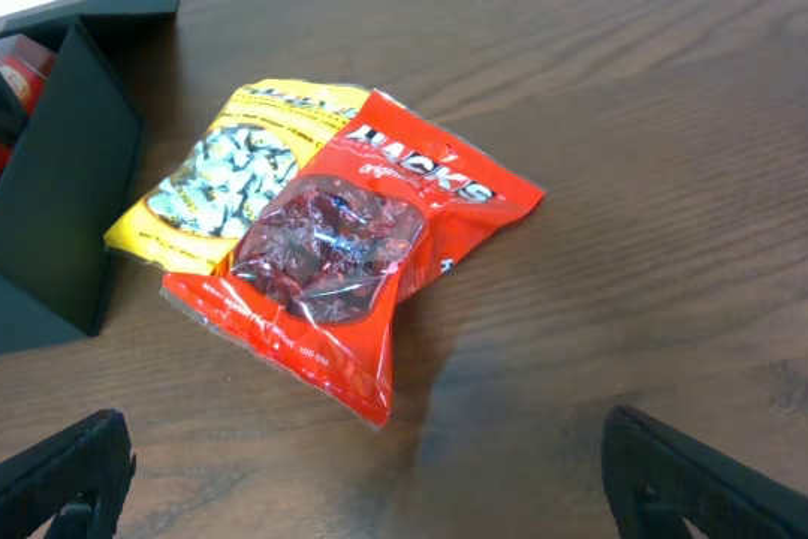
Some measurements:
In which direction and by how much should the end effector translate sideways to align with the yellow pack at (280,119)? A rough figure will do. Tell me briefly. Approximately 5cm to the left.
Estimate how much forward motion is left before the fingertips draw level with the yellow pack. A rough figure will do. Tell me briefly. 22cm more.
In the wrist camera's image, what's the vertical gap between the yellow pack and the gripper's pointing direction? A rough figure will do. Tell me briefly. Move 3cm up.
